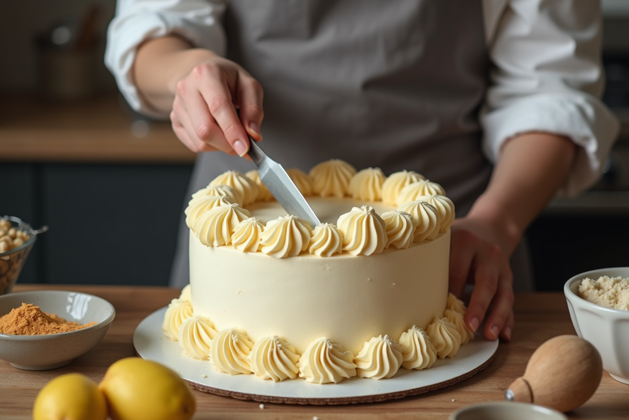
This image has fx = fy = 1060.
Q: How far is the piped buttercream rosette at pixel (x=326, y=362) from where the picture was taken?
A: 89.1 centimeters
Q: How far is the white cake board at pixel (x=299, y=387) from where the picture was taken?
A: 88.3 centimeters
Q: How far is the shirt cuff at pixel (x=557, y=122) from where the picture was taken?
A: 116.0 centimeters
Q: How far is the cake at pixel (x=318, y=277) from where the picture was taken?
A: 89.6 centimeters
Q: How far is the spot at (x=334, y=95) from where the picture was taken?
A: 120.4 centimeters
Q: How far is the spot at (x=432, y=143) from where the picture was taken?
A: 124.4 centimeters
